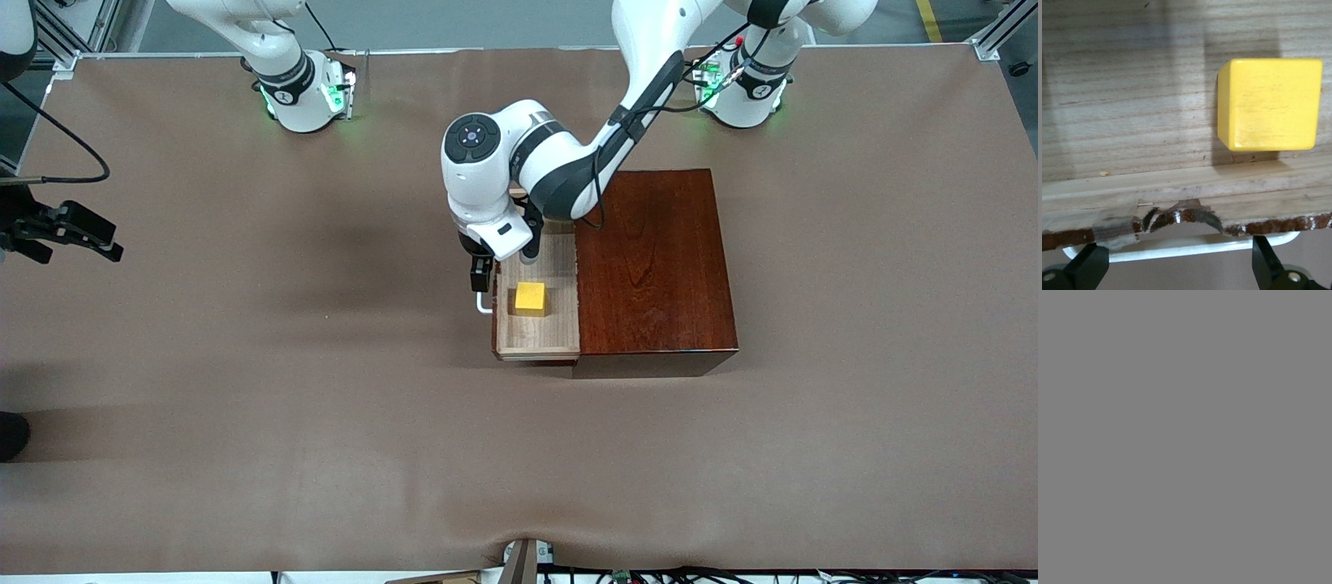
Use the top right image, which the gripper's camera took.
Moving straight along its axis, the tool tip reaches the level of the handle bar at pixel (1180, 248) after 1 in.
